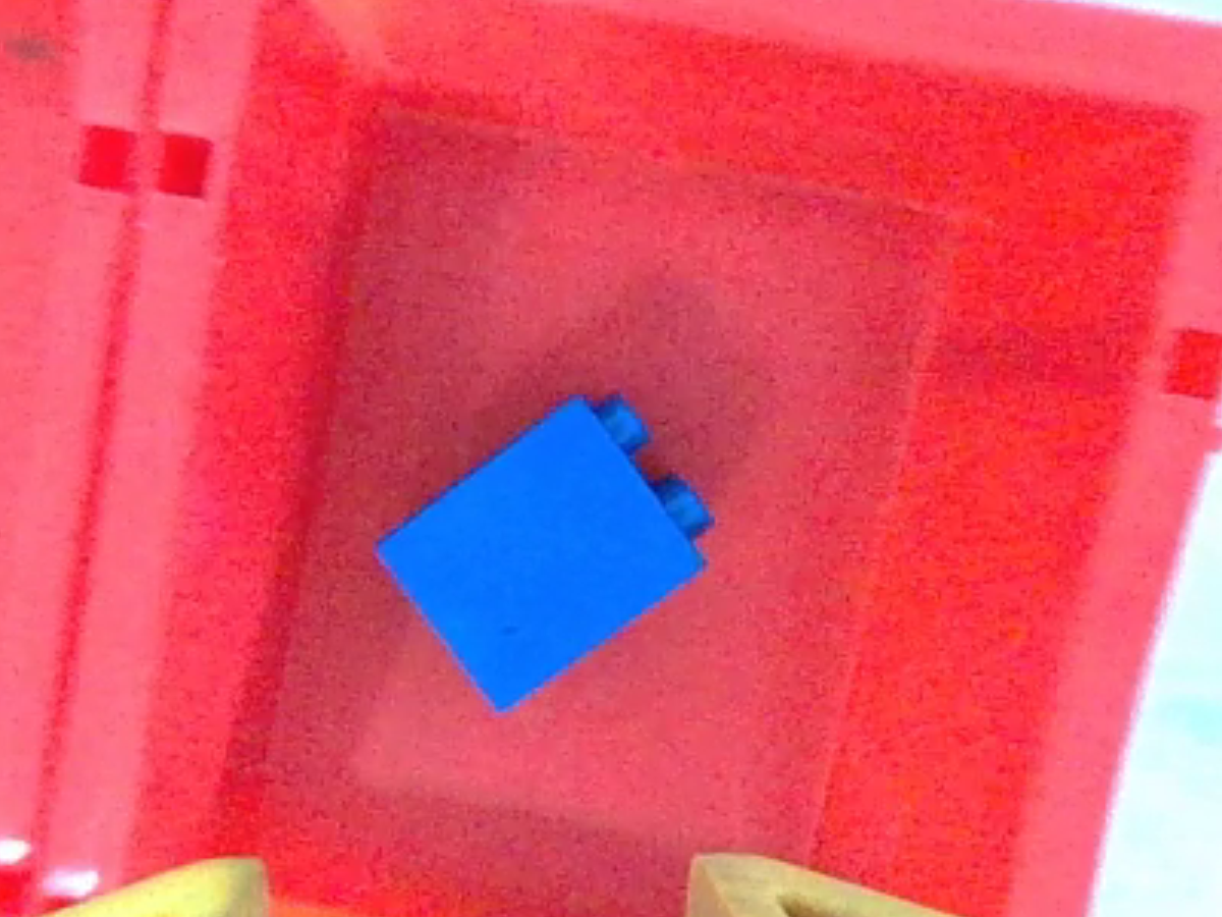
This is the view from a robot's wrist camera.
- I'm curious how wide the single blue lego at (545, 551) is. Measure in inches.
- 1.5 inches, roughly.
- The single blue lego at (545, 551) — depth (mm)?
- That's 177 millimeters.
